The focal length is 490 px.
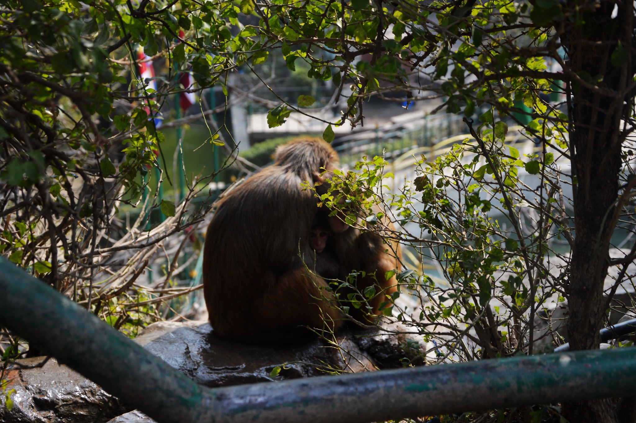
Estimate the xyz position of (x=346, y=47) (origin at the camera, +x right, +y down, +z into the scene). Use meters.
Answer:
(0.12, -0.72, 2.16)

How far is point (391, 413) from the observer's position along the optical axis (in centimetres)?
114

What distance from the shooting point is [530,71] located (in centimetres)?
161

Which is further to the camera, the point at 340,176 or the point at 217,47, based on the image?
the point at 340,176

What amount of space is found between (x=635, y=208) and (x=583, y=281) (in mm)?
472

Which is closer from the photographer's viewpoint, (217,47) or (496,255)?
(496,255)

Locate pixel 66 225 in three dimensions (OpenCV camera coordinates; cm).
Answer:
(-125, 7, 245)

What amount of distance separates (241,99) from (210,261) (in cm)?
539

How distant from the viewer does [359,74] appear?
86.1 inches

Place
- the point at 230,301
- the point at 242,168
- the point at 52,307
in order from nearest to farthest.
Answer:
the point at 52,307, the point at 230,301, the point at 242,168

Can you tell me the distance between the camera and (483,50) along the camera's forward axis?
178cm

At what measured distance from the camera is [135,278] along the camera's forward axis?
12.4 feet

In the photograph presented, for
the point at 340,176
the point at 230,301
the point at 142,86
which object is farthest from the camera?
the point at 230,301

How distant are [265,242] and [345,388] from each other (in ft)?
8.50

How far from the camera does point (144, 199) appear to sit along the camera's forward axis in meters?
8.84

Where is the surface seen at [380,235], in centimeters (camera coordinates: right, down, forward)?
(30, 12, 239)

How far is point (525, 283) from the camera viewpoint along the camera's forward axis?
306cm

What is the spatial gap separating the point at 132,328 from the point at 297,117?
20733 mm

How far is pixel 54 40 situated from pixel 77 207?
34.5 inches

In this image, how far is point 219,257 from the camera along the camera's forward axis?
3.67m

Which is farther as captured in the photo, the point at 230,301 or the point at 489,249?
the point at 230,301

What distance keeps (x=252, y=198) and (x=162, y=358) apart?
1.29 m

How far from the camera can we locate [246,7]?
2406mm
